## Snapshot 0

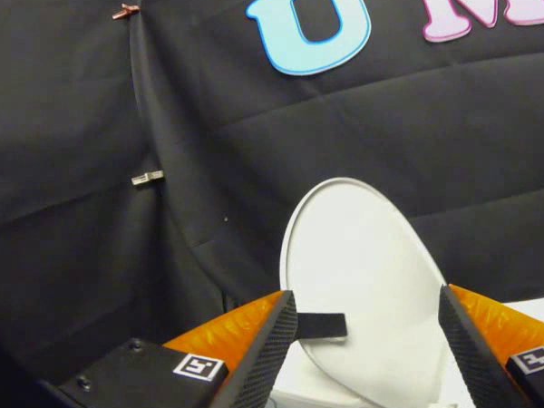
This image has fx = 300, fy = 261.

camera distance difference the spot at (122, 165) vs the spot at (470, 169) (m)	0.355
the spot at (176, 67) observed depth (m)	0.870
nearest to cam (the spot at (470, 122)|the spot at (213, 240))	spot at (470, 122)
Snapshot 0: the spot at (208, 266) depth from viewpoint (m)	1.081
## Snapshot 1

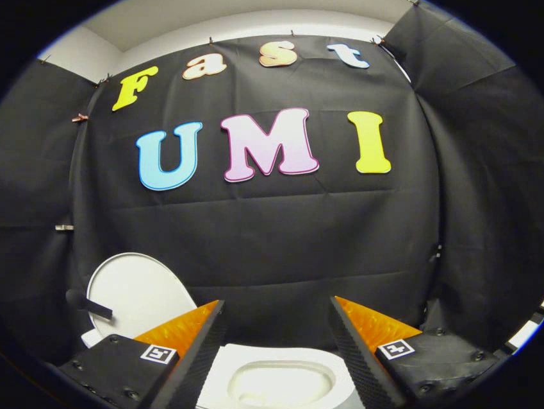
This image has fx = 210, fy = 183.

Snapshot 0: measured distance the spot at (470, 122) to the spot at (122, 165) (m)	1.043
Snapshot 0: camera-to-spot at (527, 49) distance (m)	0.390
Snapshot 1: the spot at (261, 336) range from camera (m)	0.722
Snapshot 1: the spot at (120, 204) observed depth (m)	0.779
